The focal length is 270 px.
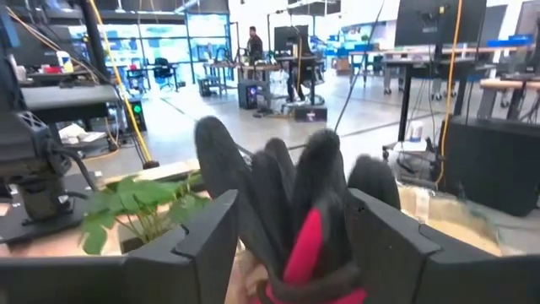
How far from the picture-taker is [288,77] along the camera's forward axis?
456.3 centimetres

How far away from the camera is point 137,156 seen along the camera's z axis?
3211mm

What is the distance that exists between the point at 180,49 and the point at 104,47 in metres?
4.94

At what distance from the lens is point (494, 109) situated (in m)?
2.30

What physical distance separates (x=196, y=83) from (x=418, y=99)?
14.112 feet

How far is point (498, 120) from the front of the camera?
1.96 metres

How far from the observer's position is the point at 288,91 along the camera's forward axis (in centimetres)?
472.8

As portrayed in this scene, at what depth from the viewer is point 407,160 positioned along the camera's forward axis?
8.575 feet

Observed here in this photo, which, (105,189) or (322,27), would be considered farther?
(322,27)

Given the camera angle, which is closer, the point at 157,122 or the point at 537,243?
the point at 537,243

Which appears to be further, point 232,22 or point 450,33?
point 232,22

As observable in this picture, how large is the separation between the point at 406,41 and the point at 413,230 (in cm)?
281.9

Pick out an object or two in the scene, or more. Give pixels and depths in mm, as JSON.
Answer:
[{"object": "glove", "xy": [294, 203], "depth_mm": 170}]

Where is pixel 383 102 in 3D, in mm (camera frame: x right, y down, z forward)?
(2231, -982, 5243)

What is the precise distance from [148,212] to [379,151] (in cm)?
306.1

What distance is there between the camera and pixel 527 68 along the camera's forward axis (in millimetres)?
2096

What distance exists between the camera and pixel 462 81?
2181mm

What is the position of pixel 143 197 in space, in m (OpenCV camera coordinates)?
(-0.121, 0.042, 0.266)
